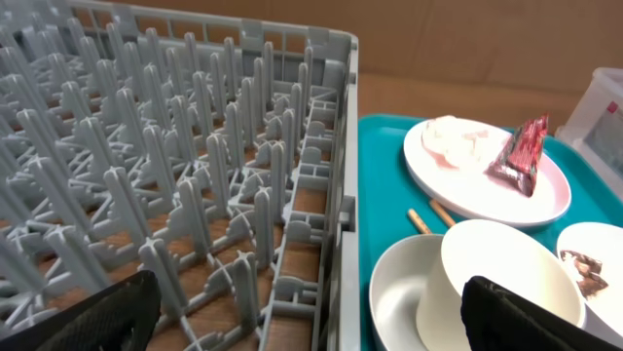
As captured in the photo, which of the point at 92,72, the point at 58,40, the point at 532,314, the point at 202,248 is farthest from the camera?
the point at 58,40

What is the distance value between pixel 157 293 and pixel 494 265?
0.18 m

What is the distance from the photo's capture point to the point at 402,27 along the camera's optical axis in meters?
0.54

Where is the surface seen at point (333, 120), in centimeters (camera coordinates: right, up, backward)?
(2.8, 7.6, -42.9)

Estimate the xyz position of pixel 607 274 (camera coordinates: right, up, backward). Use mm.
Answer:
(256, -85, -271)

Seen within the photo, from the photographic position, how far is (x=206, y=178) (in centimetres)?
31.6

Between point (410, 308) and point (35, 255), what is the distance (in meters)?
0.29

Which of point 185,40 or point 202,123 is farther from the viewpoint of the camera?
point 185,40

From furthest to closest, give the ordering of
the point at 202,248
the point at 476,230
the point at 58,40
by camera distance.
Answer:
the point at 58,40
the point at 202,248
the point at 476,230

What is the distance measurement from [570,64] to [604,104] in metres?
0.25

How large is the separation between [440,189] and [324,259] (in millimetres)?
175

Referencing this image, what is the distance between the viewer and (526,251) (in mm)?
197

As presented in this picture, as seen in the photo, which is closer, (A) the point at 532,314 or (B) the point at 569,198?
(A) the point at 532,314

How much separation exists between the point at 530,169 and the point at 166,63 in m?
0.48

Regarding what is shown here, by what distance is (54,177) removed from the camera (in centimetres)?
22.2

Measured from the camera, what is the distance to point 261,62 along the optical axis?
1.215ft

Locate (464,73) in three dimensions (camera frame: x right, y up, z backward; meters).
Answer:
(0.284, 0.192, -0.588)

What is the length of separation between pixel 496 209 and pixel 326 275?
214 millimetres

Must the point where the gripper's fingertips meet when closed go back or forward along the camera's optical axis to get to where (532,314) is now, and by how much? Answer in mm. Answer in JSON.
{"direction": "back", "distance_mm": 26}

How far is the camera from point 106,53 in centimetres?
48.0

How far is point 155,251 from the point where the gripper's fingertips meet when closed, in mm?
112

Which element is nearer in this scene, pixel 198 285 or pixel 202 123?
pixel 198 285

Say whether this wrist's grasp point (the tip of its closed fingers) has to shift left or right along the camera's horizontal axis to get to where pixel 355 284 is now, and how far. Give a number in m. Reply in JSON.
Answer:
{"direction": "right", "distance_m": 0.022}

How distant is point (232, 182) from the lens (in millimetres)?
317

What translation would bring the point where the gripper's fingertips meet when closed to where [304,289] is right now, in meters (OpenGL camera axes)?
(-0.005, -0.052, -0.146)

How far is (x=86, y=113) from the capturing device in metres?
0.32

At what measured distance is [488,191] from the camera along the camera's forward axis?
359 mm
